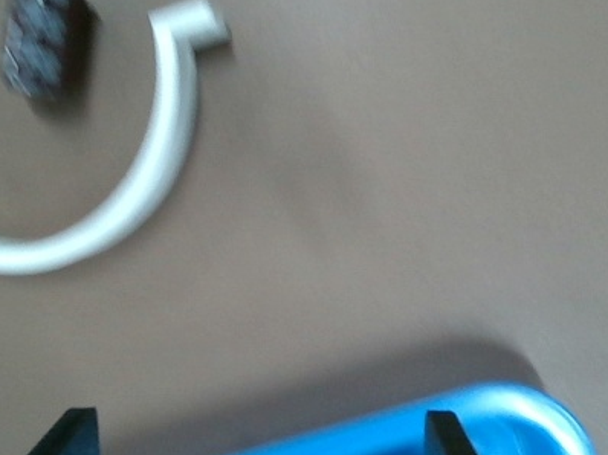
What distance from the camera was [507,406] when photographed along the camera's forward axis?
23.4cm

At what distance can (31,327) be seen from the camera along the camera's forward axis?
11.24 inches

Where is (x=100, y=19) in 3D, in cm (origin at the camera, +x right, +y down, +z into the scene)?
(-9.4, -9.6, 26.8)

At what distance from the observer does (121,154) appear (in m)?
0.273

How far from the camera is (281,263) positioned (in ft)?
0.888

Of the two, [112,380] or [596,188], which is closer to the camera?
[596,188]

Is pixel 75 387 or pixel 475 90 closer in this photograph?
pixel 475 90

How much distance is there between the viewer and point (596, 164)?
0.831 ft

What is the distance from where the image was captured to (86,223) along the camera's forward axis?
27.8 centimetres

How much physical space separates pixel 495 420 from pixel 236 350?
0.399 ft

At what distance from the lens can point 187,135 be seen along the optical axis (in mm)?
265

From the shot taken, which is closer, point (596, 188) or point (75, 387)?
point (596, 188)

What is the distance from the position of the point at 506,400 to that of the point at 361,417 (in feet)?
0.229

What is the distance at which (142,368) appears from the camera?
28.2 cm

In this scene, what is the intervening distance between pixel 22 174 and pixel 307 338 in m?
0.156

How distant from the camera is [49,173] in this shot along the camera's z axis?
27.8 cm

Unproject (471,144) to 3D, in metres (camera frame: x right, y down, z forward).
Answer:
(0.073, -0.036, 0.258)

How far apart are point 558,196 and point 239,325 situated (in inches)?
6.04

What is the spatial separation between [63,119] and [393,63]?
6.06 inches

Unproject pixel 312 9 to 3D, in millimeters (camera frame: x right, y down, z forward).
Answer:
(4, -96, 259)

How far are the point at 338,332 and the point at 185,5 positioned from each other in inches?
6.42
